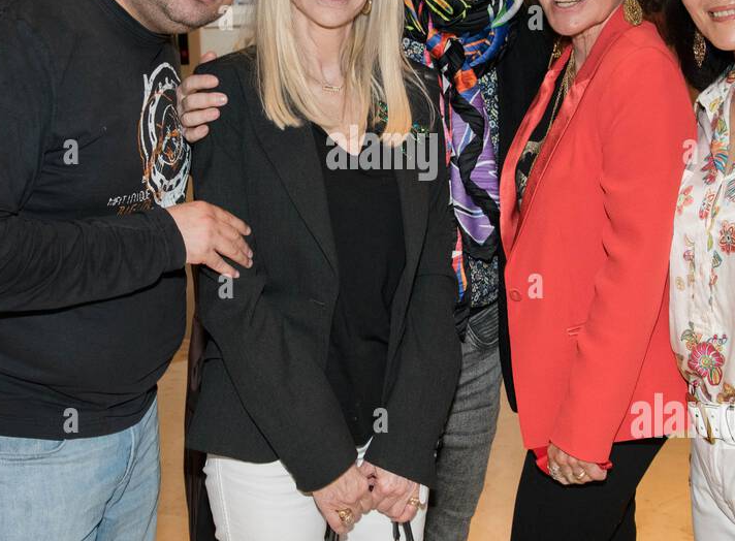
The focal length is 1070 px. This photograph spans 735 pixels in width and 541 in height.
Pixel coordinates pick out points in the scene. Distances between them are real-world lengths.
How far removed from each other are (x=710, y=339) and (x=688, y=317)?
0.07m

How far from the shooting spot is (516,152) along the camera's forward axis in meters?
2.51

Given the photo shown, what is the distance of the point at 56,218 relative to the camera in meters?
2.00

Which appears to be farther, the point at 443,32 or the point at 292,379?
the point at 443,32

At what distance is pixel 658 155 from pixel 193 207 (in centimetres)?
93

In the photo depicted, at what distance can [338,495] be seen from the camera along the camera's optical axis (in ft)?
7.30

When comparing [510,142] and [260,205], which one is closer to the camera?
[260,205]

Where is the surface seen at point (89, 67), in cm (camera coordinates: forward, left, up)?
(195, 51, 37)

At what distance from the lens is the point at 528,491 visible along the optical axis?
97.9 inches

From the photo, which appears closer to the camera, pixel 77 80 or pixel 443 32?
pixel 77 80

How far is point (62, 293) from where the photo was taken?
1907 millimetres

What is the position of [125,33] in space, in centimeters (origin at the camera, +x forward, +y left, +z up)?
(204, 46, 45)

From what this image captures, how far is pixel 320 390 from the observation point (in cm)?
220

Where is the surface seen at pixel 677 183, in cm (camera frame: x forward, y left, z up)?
(216, -63, 18)

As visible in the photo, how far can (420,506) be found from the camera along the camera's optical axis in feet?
7.85

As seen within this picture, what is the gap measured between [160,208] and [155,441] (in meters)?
0.57

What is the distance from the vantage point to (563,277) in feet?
7.50

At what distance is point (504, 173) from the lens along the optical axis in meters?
2.52

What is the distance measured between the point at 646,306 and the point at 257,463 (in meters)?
0.86

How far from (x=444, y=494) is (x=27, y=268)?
54.5 inches

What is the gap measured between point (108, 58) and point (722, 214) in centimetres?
120
